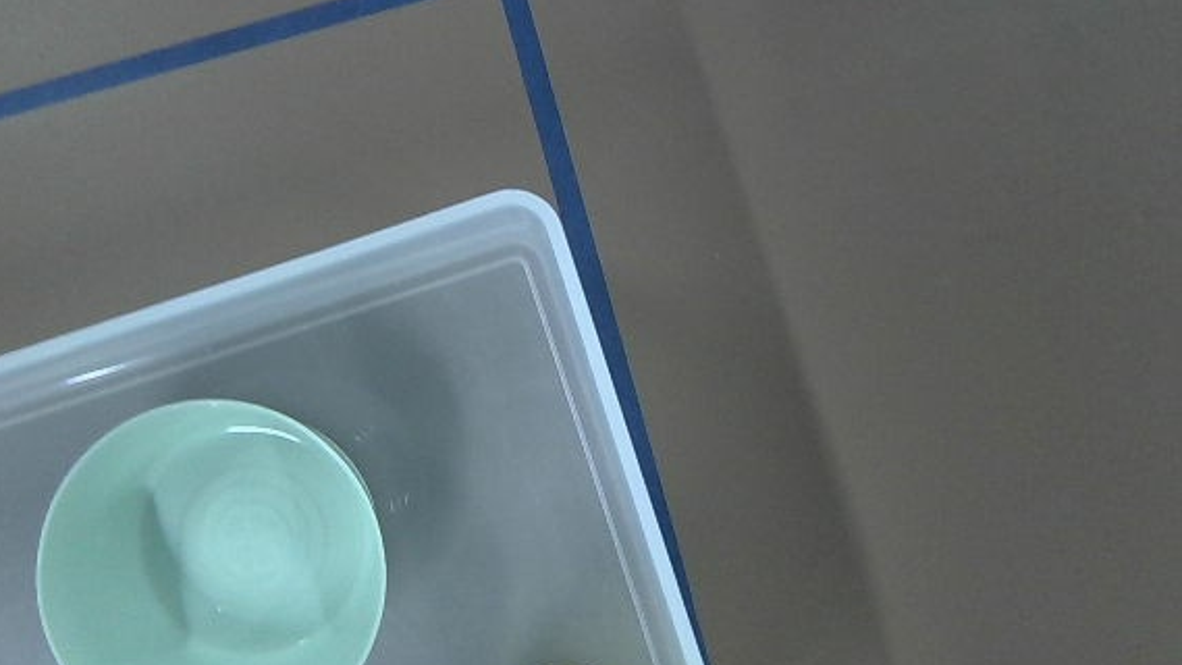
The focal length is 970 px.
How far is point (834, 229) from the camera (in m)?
0.366
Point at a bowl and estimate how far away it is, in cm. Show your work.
Location: (210, 562)
Opposite edges: (38, 562), (385, 562)
Apparent span = 385 − 38 = 347 px
Real span ≈ 12.3 cm
Depth = focal length × real span ÷ apparent span = 970 × 12.3 ÷ 347 = 34.4 cm
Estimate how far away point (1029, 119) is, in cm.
36.5
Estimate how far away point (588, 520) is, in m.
0.365
